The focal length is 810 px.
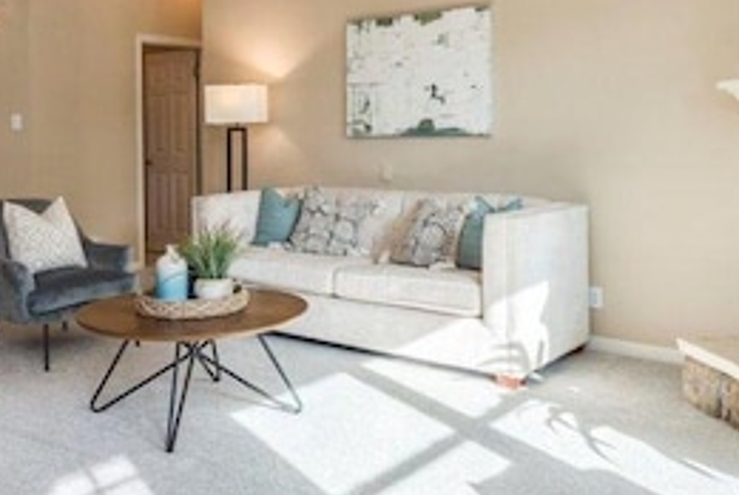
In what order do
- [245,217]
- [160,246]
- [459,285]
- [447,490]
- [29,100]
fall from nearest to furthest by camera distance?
[447,490] → [459,285] → [245,217] → [29,100] → [160,246]

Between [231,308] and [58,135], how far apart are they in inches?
146

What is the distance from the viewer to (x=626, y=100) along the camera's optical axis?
4192 mm

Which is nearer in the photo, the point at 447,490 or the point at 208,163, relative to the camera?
the point at 447,490

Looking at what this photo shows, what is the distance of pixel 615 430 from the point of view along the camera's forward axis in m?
3.29

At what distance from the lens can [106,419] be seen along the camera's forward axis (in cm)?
335

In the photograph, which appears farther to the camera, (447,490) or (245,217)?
(245,217)

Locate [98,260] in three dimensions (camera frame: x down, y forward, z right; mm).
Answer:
(54, 4424, -1494)

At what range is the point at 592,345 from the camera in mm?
4449

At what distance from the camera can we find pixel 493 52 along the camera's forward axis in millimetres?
4612

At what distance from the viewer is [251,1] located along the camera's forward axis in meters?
5.66

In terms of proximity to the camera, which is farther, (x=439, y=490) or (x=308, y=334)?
(x=308, y=334)

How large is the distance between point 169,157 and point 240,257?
117 inches

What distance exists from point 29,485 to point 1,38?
4.38 meters

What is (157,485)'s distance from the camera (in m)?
2.76

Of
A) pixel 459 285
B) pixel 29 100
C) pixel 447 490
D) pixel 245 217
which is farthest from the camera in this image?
pixel 29 100

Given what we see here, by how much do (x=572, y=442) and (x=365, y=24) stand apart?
2.97m

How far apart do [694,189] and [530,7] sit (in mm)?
1308

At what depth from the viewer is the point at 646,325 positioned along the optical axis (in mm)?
4284

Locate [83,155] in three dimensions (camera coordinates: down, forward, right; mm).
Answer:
(-766, 6442, -2329)

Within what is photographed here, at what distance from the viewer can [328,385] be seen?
382 cm

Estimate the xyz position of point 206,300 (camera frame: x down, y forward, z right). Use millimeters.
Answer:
(195, 3264, -657)

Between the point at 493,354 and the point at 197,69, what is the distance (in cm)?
443
